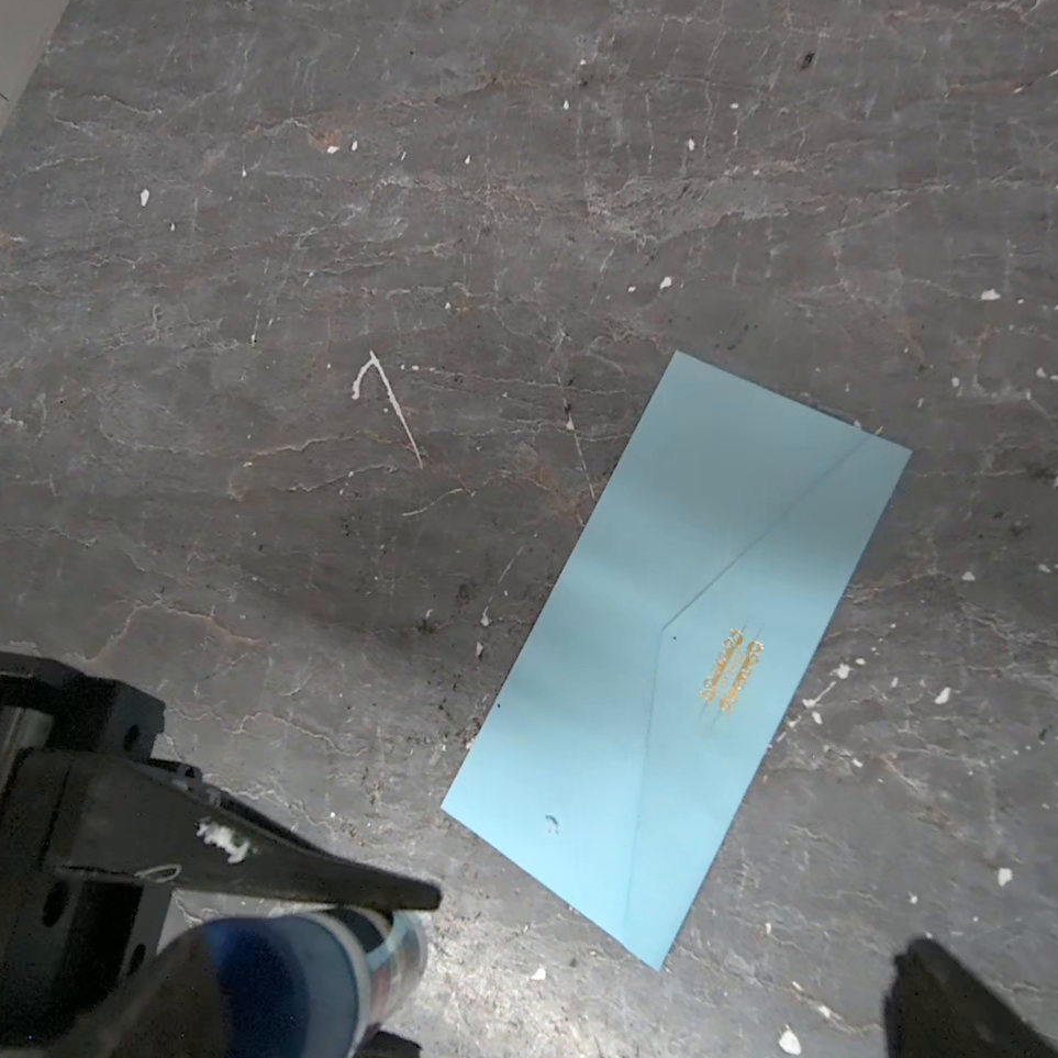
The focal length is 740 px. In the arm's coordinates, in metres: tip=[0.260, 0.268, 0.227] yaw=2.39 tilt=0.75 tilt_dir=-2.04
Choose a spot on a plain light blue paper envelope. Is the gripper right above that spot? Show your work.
Plain light blue paper envelope: at (660, 665)
Spot straight below the gripper: (688, 817)
Offset right in the picture ≈ -0.009 m
Offset up in the picture ≈ 0.058 m
Picture right, in the arm's axes = (cos(yaw), sin(yaw)) = (cos(2.39), sin(2.39)) = (-0.731, 0.683)
Picture up, in the arm's axes = (-sin(yaw), cos(yaw)) = (-0.683, -0.731)
Move = offset right · picture right + offset up · picture up = -0.009 · (-0.731, 0.683) + 0.058 · (-0.683, -0.731) = (-0.033, -0.049) m
Target = tip + move = (0.260, 0.268) + (-0.033, -0.049) = (0.227, 0.219) m
Length of the move = √((-0.033)² + (-0.049)²) = 0.059 m
Lined up (within 0.02 m)? 0.059 ≥ 0.02, so no
